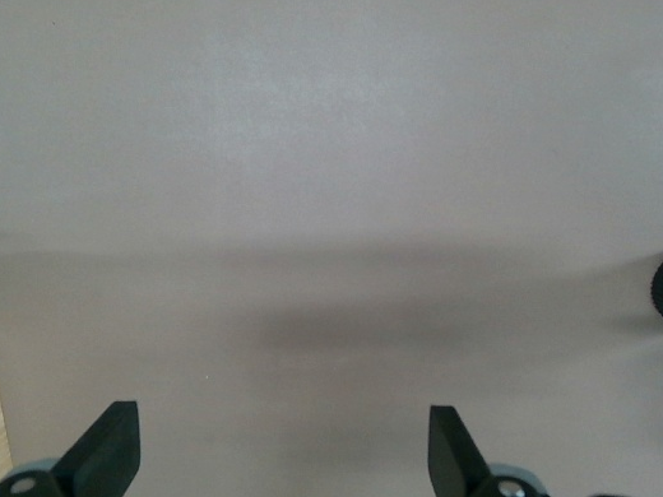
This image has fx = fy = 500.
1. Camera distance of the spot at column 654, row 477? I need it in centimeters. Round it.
60cm
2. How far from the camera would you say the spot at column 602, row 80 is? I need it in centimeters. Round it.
52cm
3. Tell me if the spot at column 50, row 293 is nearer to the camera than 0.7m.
Yes
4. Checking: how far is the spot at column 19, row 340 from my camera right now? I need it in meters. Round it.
0.55m
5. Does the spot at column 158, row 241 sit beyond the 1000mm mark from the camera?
No
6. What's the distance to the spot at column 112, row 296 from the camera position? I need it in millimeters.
546mm
